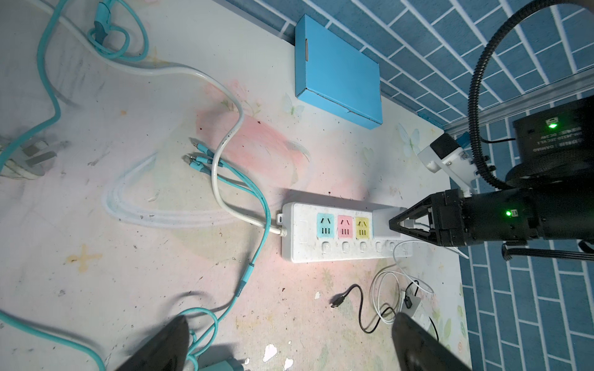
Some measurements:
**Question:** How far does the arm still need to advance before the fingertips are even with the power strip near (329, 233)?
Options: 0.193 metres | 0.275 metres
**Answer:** 0.193 metres

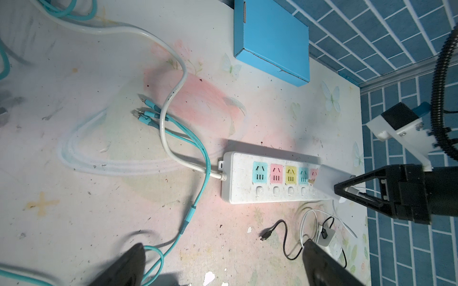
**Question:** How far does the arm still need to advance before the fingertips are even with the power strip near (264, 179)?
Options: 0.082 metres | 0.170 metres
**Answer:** 0.170 metres

